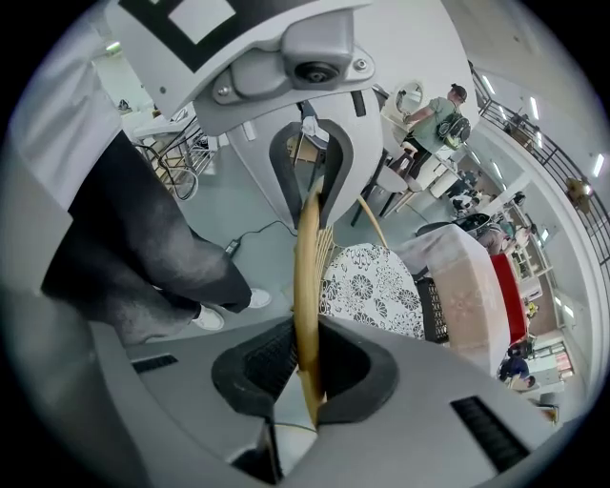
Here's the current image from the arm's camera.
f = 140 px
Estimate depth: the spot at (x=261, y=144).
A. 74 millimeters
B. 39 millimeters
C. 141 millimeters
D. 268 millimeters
A. 74 millimeters
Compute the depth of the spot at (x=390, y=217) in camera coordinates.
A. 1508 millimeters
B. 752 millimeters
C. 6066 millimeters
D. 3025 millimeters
A. 1508 millimeters
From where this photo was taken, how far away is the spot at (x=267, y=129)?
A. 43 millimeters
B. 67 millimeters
B. 67 millimeters
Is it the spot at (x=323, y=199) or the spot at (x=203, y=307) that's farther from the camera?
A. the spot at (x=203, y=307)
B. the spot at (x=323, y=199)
A. the spot at (x=203, y=307)
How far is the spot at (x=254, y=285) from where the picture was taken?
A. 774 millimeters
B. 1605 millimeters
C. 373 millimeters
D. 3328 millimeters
A. 774 millimeters
